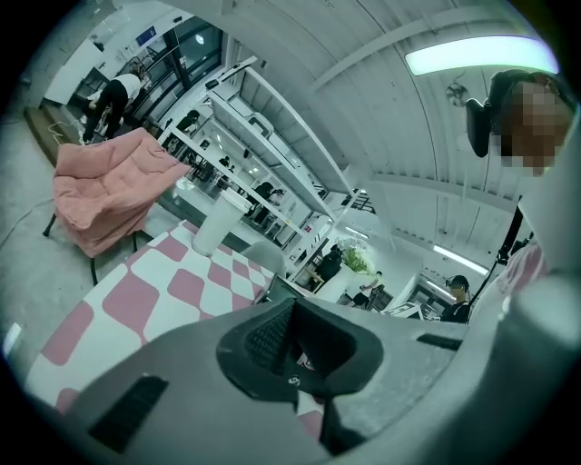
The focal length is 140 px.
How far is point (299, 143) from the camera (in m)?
1.522
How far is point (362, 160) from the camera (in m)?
2.228
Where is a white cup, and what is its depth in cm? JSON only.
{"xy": [231, 205], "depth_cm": 32.9}
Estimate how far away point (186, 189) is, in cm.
114.4
